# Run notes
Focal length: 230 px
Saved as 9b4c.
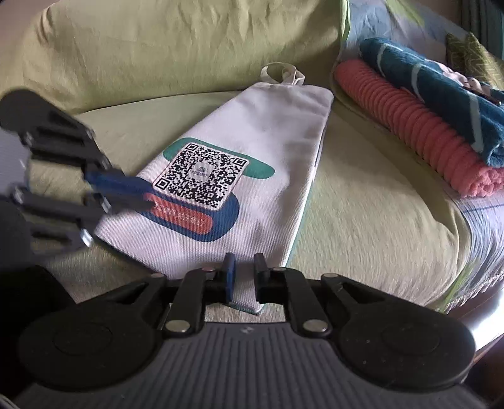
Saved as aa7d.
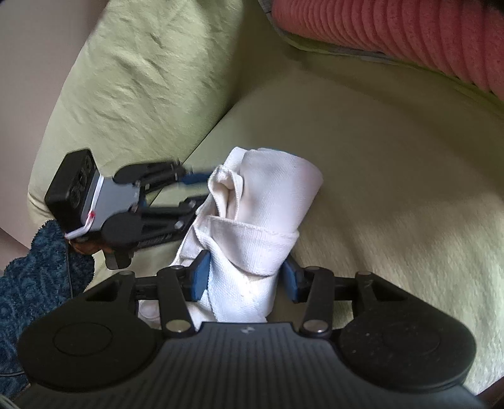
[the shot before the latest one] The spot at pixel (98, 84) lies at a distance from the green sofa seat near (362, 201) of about 68.3cm.
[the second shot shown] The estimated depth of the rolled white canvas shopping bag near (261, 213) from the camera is 12.7cm.
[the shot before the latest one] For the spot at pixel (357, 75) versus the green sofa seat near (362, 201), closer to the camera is the green sofa seat near (362, 201).
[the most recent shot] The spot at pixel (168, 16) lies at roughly 34.7cm from the camera.
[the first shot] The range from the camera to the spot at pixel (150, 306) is 6.8cm.
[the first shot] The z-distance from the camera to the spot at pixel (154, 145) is 30.6cm.
